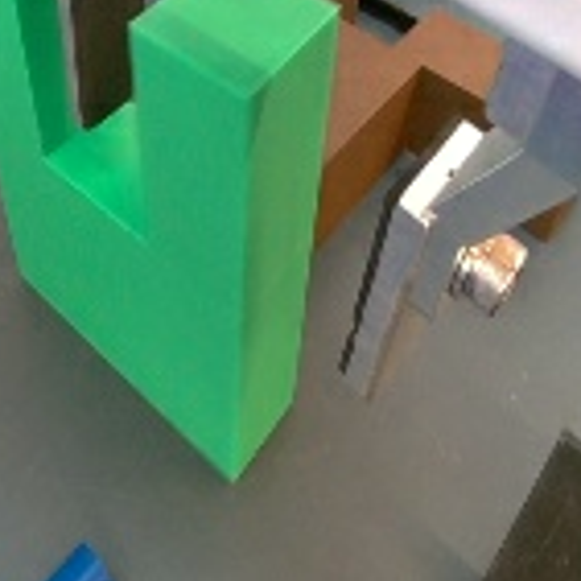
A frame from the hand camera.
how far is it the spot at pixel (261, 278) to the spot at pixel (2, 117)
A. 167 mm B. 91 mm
B.
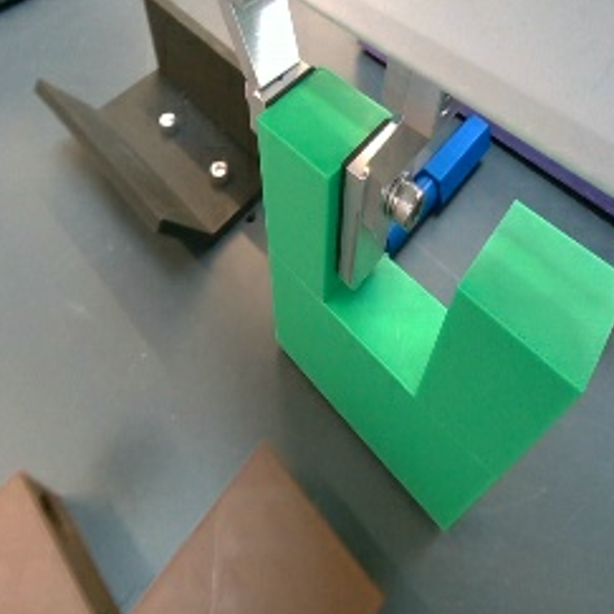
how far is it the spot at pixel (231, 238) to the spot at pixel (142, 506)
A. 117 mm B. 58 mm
A.
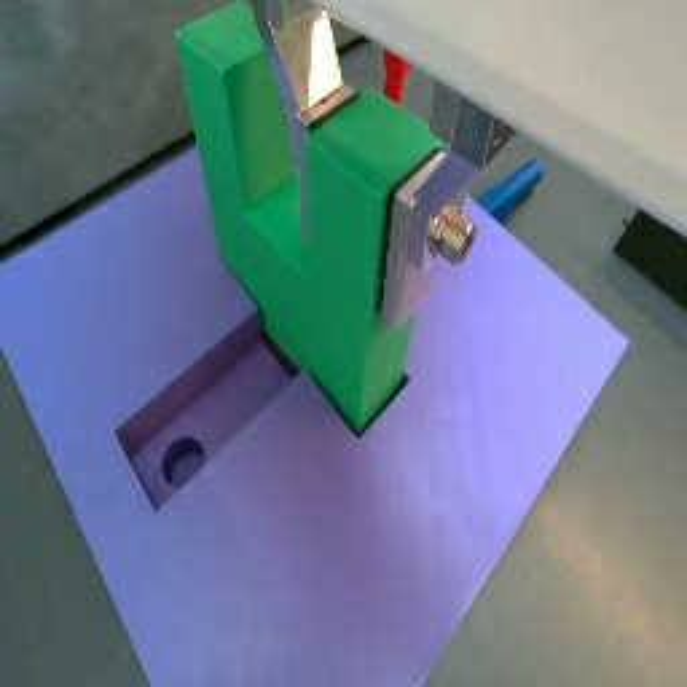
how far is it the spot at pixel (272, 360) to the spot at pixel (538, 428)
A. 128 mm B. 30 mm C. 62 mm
A.
